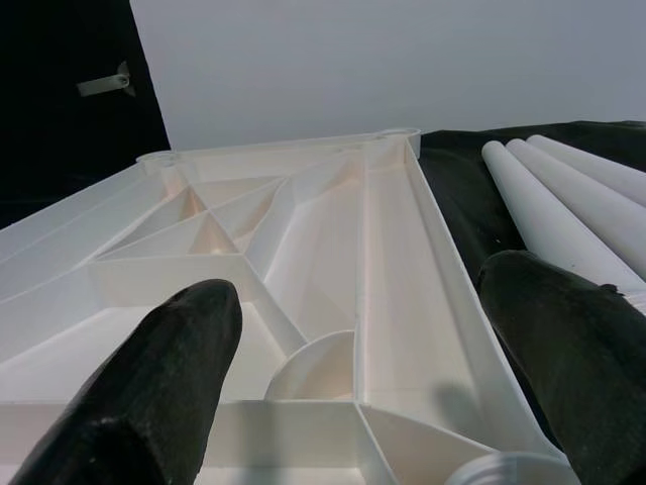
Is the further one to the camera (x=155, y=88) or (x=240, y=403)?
(x=155, y=88)

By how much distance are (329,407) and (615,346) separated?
0.268 feet

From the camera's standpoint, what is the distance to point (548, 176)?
1.088 feet

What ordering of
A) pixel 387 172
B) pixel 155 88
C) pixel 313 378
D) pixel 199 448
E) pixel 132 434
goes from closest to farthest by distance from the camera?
1. pixel 132 434
2. pixel 199 448
3. pixel 313 378
4. pixel 387 172
5. pixel 155 88

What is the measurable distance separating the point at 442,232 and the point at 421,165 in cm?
24.0

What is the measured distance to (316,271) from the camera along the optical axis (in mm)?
261

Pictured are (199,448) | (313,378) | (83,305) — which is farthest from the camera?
(83,305)

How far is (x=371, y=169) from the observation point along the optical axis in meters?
0.444

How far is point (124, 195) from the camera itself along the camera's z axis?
0.357 metres

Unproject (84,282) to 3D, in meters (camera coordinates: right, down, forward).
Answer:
(-0.152, 0.025, 0.250)

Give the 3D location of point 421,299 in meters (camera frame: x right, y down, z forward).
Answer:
(0.048, 0.030, 0.212)

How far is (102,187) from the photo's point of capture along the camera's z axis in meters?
0.399

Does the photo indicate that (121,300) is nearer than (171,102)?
Yes

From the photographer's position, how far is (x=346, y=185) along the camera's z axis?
0.436 meters

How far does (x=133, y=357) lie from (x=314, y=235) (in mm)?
250

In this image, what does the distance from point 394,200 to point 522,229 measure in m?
0.113

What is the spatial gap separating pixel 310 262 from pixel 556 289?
0.677ft

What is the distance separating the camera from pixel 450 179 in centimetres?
40.1

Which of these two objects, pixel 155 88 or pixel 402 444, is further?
pixel 155 88

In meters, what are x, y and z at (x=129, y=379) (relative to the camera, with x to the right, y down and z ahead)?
(-0.030, 0.020, 0.060)

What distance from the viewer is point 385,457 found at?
0.119m

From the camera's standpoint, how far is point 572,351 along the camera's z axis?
6.9 centimetres

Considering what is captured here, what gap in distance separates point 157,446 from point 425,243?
0.225 meters
